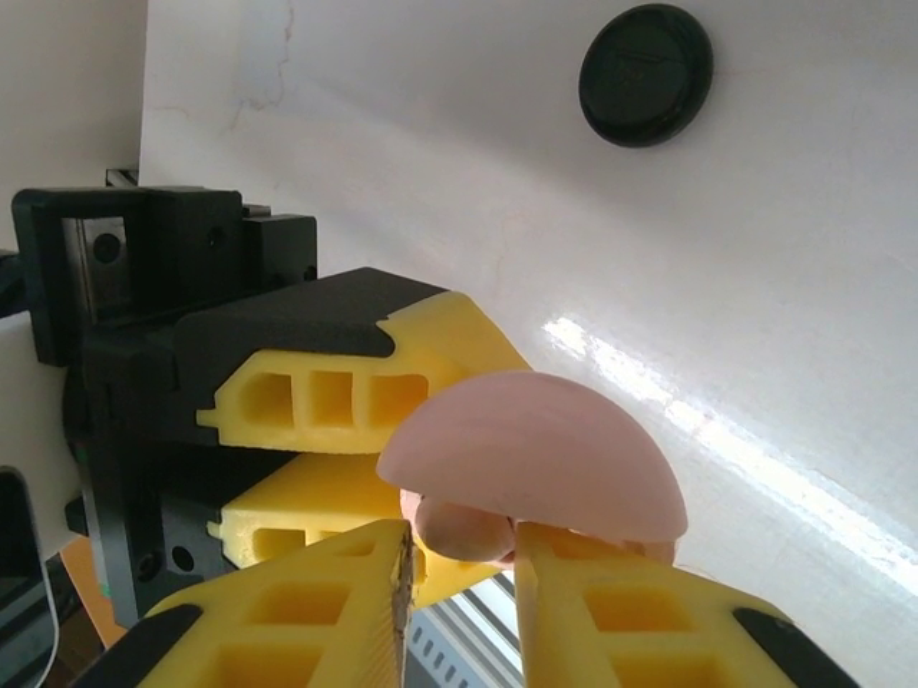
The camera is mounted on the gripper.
I need to move sideways to line up with the black round case at (646, 75), and the move is 2.6 in to the right.
In the gripper's forward direction, the gap from the tips to the black round case at (646, 75) measures 6.1 in.
The gripper's vertical error to the black round case at (646, 75), expressed in its own frame, is 2.7 in up.
Viewed through the wrist-mounted camera, the tiny pale pink curved earbud at (459, 529) is displaced vertically from the gripper's boresight by 0.3 in up.
